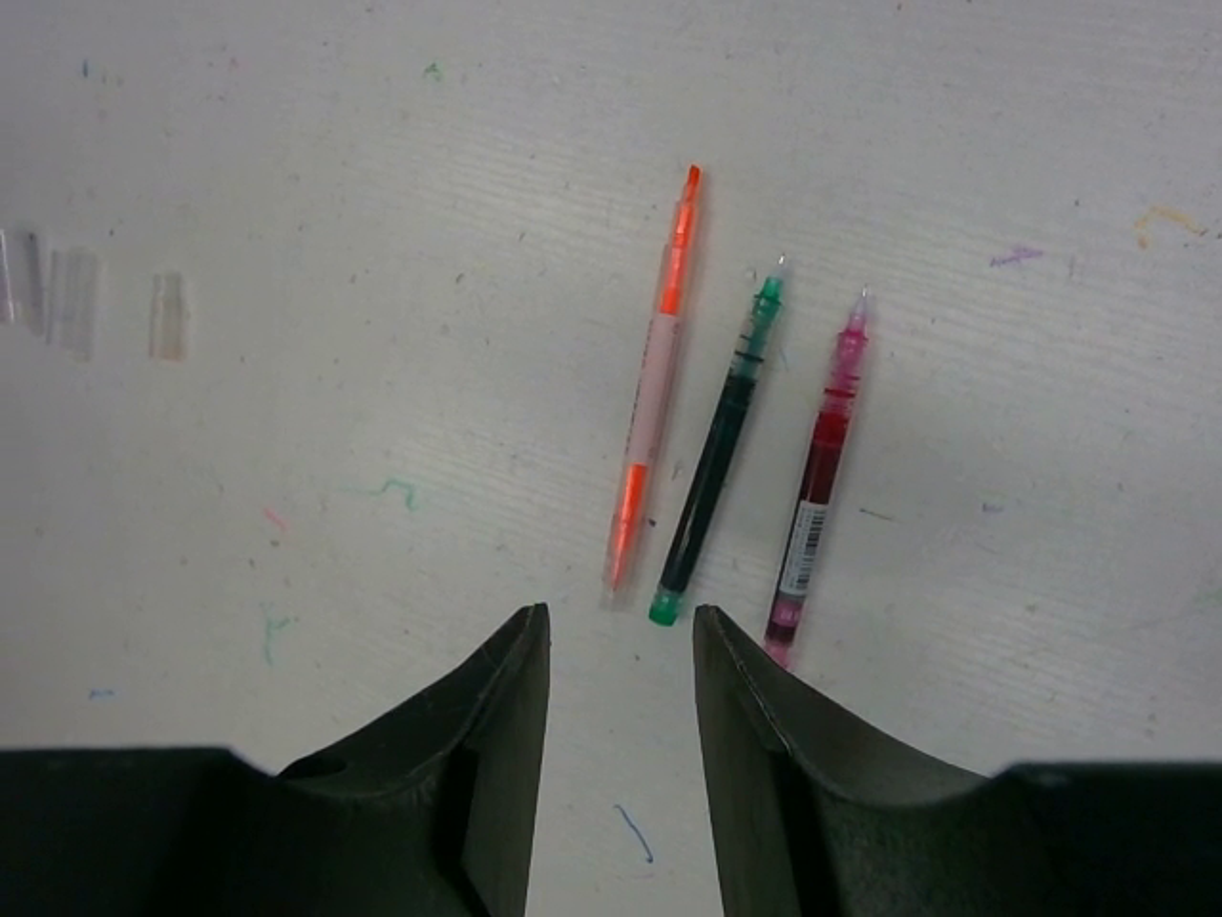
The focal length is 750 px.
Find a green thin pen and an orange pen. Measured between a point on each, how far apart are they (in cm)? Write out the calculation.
Green thin pen: pixel (766, 306), depth ≈ 22.5 cm
Orange pen: pixel (663, 329), depth ≈ 23.4 cm
Gap across the image ≈ 3.1 cm
Depth gap = 23.4 - 22.5 = 0.9 cm
Distance = √(gap across the image² + depth gap²) = √(3.1² + 0.9²) = 3.2 cm
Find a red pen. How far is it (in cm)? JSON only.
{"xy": [833, 419], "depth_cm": 22.4}
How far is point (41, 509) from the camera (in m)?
0.34
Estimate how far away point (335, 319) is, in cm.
27.8
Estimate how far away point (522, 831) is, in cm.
10.8
